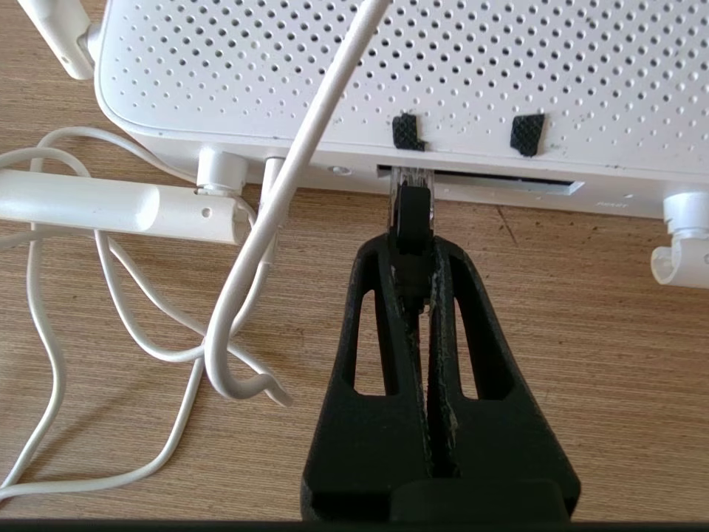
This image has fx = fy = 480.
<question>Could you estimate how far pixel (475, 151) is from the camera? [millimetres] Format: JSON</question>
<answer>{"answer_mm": 123}</answer>
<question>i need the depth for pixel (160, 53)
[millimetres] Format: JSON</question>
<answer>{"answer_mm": 136}</answer>
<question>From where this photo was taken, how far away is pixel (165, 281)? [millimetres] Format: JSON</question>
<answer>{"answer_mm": 161}</answer>
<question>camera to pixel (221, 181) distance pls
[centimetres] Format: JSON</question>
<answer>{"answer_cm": 13.8}</answer>
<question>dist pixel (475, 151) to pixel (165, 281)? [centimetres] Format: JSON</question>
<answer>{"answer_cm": 10.6}</answer>
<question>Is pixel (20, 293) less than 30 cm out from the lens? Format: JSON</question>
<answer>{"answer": true}</answer>
